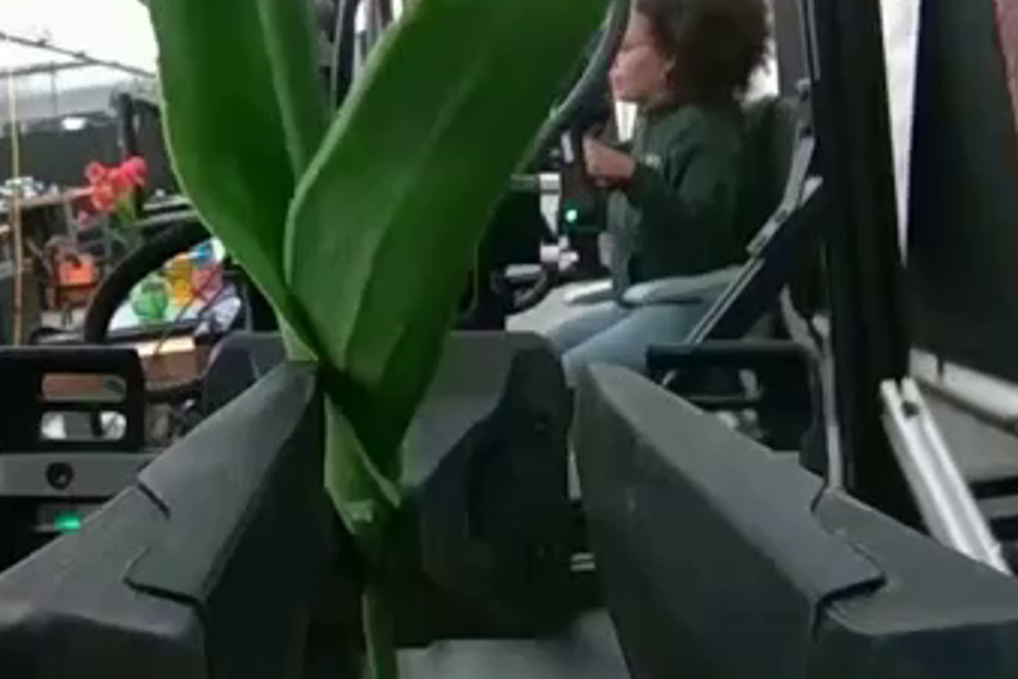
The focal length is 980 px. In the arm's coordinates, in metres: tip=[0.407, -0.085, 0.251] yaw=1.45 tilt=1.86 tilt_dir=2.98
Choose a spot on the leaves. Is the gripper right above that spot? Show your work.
Leaves: at (373, 145)
Spot straight below the gripper: (462, 412)
Offset right in the picture ≈ -0.006 m
Offset up in the picture ≈ -0.007 m (measured parallel to the ground, though from here the point appears above the landing spot)
Picture right, in the arm's axes = (cos(yaw), sin(yaw)) = (cos(1.45), sin(1.45)) = (0.121, 0.993)
Picture up, in the arm's axes = (-sin(yaw), cos(yaw)) = (-0.993, 0.121)
Move = offset right × picture right + offset up × picture up = -0.006 × (0.121, 0.993) + (-0.007) × (-0.993, 0.121) = (0.006, -0.007) m
New position = tip + move = (0.407, -0.085) + (0.006, -0.007) = (0.413, -0.092) m
Length of the move = √(0.006² + (-0.007)²) = 0.009 m
Lined up (within 0.02 m)? 0.009 < 0.02, so yes
